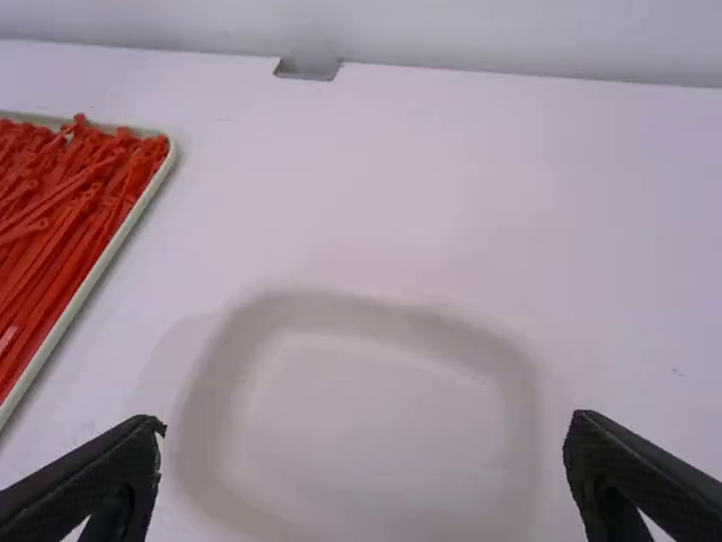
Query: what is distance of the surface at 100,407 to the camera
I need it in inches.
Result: Approximately 11.0 in.
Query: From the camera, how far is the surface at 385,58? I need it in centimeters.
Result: 45.1 cm, roughly.
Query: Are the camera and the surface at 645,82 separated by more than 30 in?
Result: no
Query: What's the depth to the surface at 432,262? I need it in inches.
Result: The surface at 432,262 sits about 12.2 in away.
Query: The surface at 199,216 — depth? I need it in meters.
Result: That's 0.355 m.
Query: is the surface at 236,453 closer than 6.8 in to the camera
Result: no
